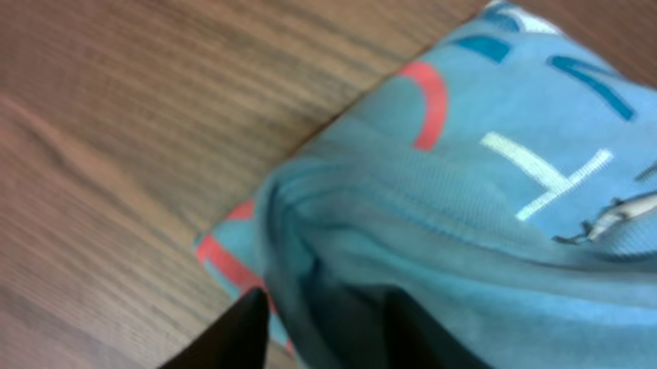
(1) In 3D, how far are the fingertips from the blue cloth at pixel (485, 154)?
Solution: 72 mm
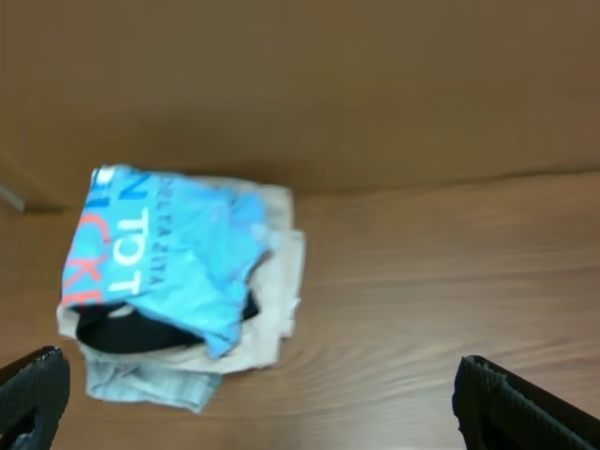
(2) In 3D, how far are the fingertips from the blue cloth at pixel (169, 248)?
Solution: 378 mm
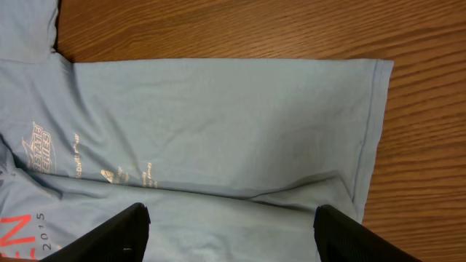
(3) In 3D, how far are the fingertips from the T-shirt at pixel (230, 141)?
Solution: 190 mm
